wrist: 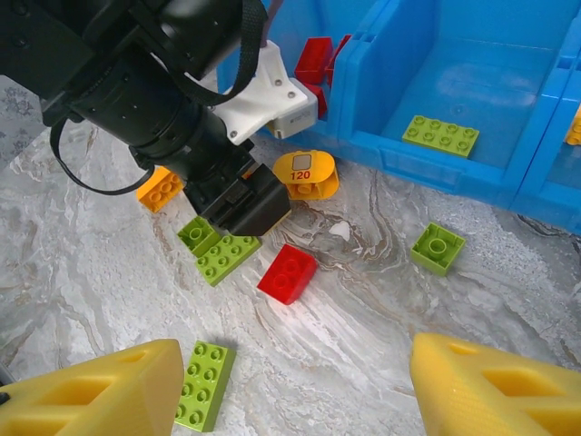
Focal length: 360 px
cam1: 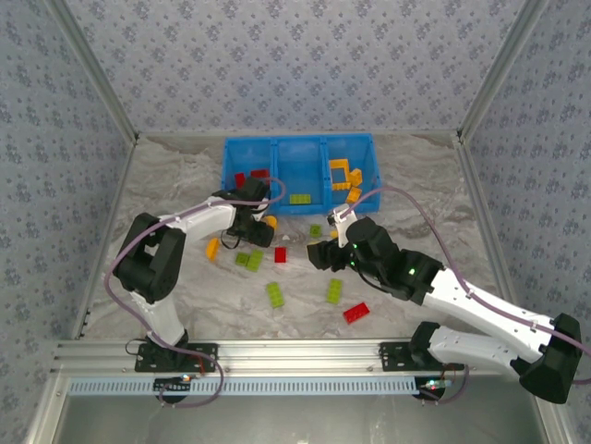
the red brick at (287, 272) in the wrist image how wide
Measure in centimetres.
3.7
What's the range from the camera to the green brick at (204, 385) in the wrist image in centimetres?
28.4
